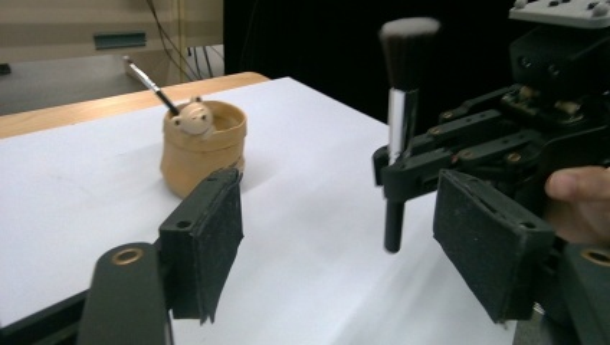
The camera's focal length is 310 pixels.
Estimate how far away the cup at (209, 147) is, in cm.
28.7
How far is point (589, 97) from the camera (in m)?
0.166
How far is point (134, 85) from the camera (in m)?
1.820
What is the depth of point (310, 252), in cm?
29.0
